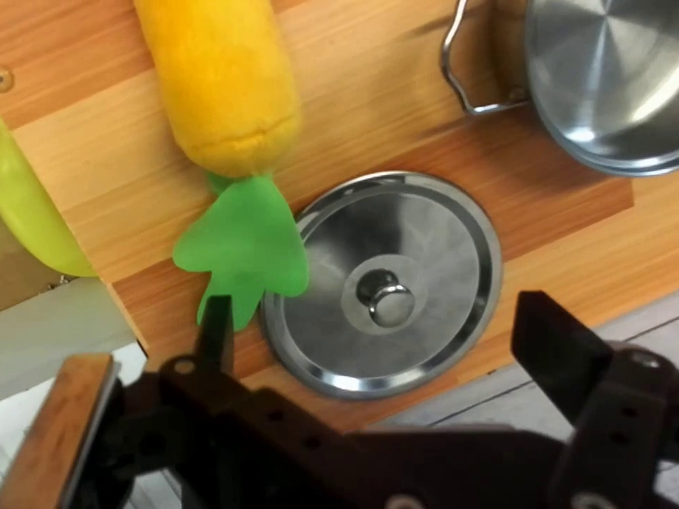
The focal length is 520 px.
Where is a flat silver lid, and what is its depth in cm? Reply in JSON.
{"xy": [436, 283], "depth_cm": 20.6}
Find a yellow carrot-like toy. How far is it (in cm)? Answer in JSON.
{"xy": [228, 78], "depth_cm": 13.7}
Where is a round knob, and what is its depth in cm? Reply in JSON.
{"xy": [392, 305], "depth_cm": 20.0}
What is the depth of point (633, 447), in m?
0.083
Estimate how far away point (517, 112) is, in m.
0.194
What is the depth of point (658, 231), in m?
0.221
